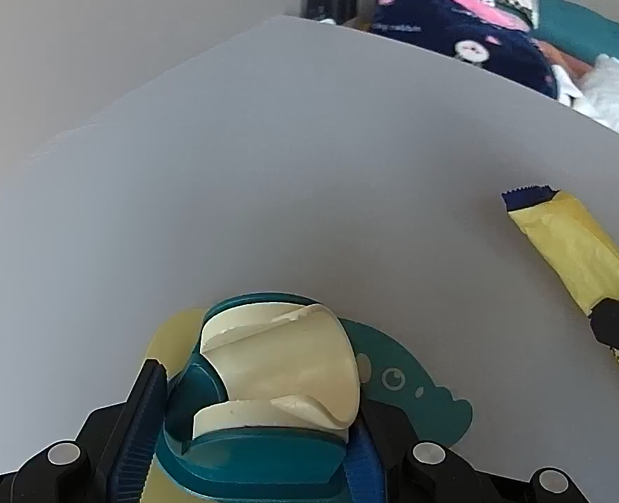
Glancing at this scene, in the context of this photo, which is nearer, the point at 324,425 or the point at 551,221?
the point at 324,425

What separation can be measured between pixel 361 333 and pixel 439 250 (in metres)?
0.09

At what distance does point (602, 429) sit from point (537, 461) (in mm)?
42

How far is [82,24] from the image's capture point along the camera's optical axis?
230 millimetres

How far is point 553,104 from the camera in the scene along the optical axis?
0.36 m

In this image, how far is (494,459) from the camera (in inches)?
5.42

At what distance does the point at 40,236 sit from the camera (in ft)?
0.62

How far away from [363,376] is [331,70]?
0.921ft

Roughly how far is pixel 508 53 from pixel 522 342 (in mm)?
501

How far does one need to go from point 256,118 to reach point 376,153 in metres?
0.08

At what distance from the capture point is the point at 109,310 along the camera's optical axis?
16.5 centimetres

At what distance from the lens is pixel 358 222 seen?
214 millimetres

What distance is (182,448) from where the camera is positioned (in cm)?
9.8

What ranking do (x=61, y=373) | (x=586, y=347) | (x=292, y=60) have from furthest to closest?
(x=292, y=60)
(x=586, y=347)
(x=61, y=373)

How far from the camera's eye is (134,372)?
0.15 meters

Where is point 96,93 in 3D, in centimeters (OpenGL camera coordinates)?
(-15.0, 11.8, -27.0)

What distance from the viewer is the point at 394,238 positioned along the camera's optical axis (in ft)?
0.68

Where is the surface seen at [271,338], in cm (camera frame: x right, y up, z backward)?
(-0.9, -2.1, -10.2)

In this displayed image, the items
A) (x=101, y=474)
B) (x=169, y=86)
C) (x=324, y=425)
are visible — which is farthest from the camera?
(x=169, y=86)

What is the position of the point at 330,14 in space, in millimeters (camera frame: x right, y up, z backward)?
(38, 328, -535)

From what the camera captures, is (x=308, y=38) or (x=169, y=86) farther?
(x=308, y=38)

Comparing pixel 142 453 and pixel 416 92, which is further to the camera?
pixel 416 92

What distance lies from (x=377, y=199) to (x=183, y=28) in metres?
0.23
